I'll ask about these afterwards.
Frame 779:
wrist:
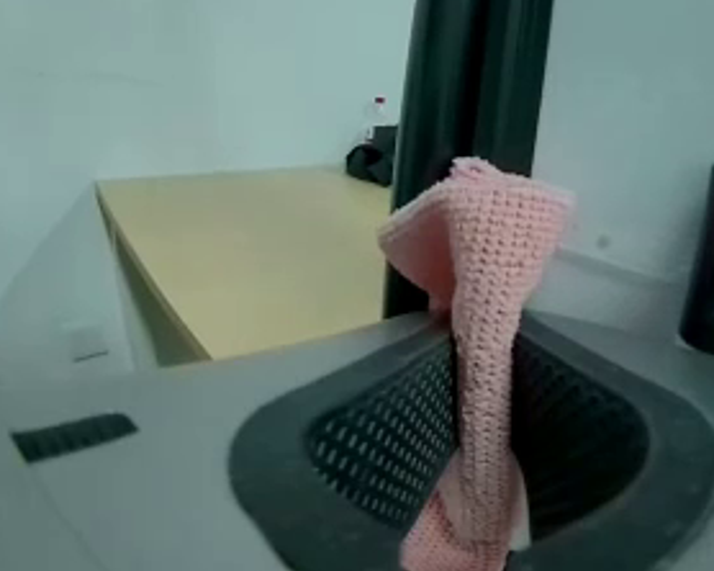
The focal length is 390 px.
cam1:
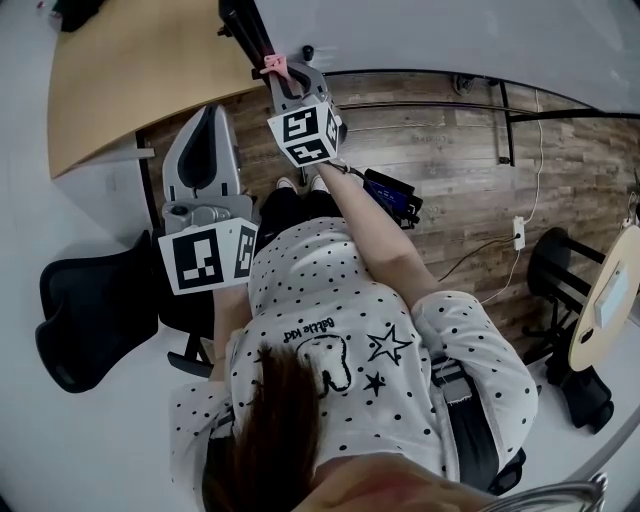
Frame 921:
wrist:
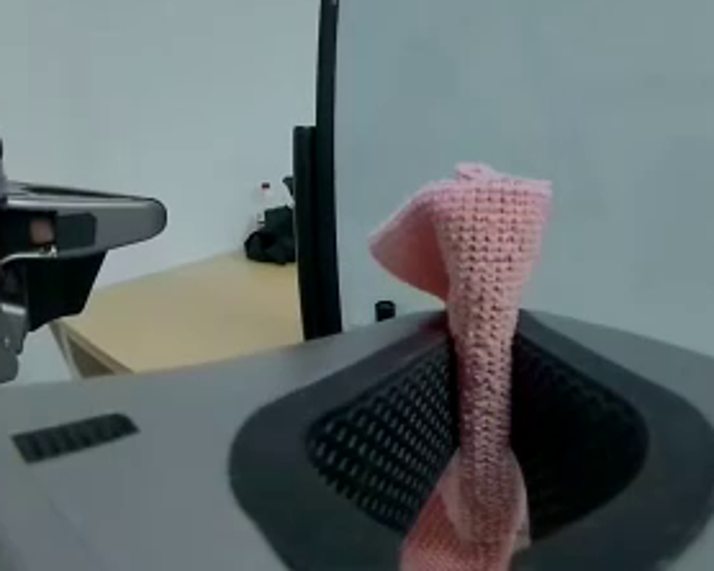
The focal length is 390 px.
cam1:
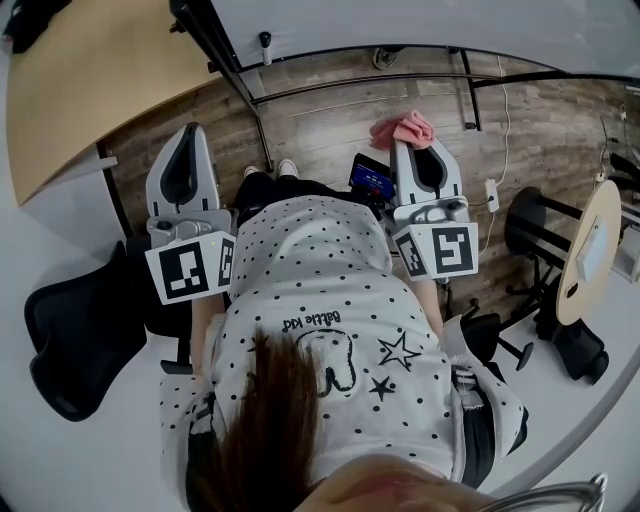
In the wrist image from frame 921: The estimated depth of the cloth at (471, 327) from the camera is 9.6 cm.
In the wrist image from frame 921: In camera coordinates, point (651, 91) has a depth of 18.7 cm.
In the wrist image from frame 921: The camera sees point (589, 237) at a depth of 24.8 cm.
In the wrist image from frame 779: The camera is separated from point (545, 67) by 7.6 cm.
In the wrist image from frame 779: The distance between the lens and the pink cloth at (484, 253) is 8.9 cm.
